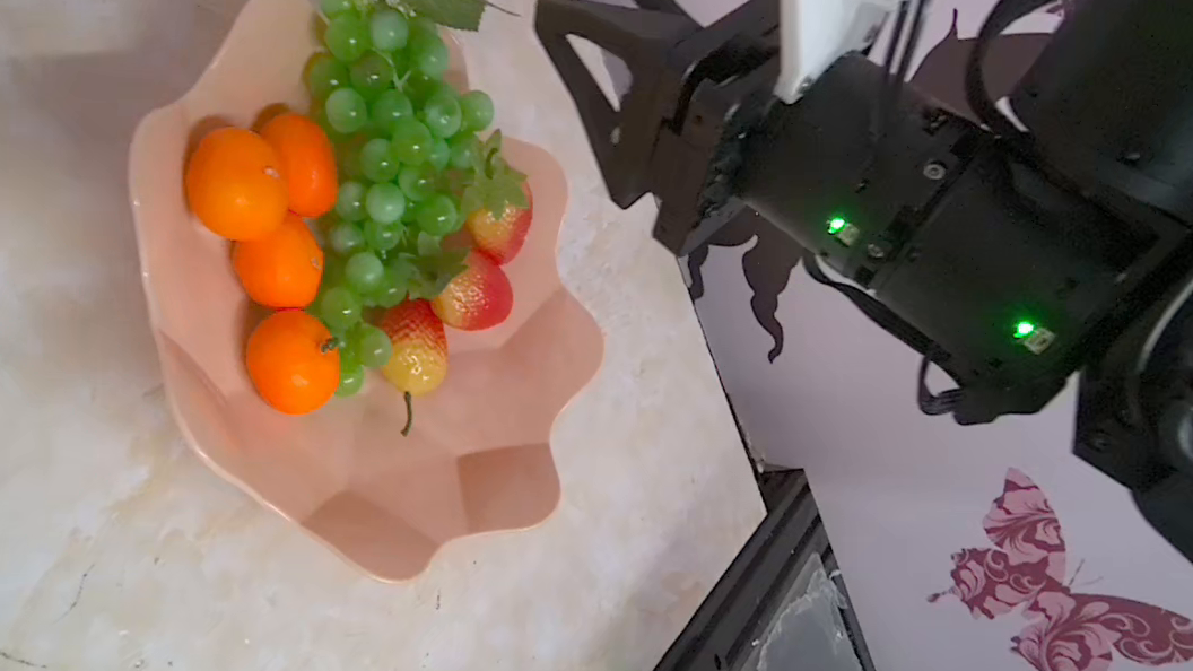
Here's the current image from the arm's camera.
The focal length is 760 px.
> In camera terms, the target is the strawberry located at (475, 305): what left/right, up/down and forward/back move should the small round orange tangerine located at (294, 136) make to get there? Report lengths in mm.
78mm right; 65mm down; 56mm forward.
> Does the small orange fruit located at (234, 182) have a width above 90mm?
No.
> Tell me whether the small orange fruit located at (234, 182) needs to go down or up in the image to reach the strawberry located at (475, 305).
Down.
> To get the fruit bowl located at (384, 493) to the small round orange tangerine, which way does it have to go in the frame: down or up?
Up.
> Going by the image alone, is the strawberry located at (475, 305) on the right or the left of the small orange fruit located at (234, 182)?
Right.
